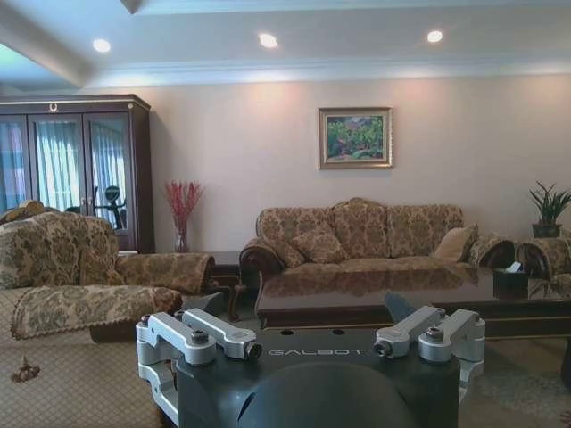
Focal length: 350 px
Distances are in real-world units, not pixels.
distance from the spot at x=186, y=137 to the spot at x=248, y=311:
6.6 ft
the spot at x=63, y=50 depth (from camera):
11.1 ft
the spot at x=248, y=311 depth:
10.6 ft
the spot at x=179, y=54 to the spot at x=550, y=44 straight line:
12.5 ft
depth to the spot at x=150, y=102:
12.6 ft
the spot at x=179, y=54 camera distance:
11.9 ft
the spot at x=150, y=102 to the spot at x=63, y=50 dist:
2.9 ft
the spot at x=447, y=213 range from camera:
11.8 ft
